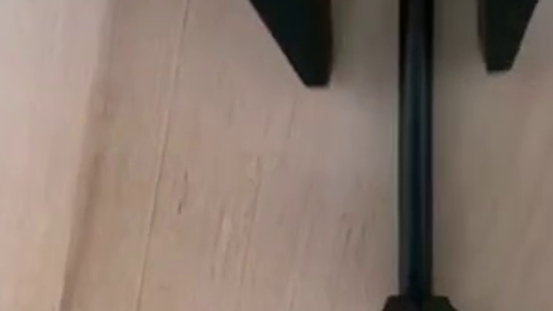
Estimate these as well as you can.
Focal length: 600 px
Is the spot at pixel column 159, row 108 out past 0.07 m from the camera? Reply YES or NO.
YES
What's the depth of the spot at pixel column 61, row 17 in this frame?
I'd say 0.122 m.
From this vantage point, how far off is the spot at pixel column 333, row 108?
The spot at pixel column 333, row 108 sits about 0.108 m away.
